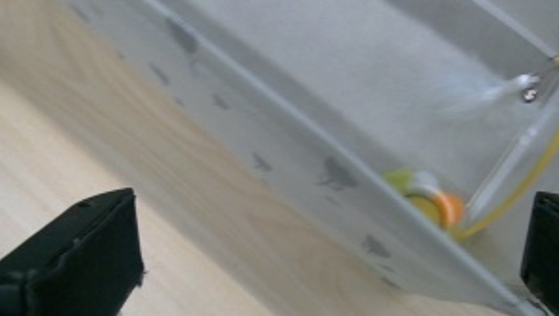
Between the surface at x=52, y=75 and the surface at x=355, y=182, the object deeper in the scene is the surface at x=52, y=75.
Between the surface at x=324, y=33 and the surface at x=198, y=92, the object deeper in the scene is the surface at x=324, y=33.
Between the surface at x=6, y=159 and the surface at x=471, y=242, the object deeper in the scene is the surface at x=6, y=159.
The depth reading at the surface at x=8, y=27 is 41.4 cm.
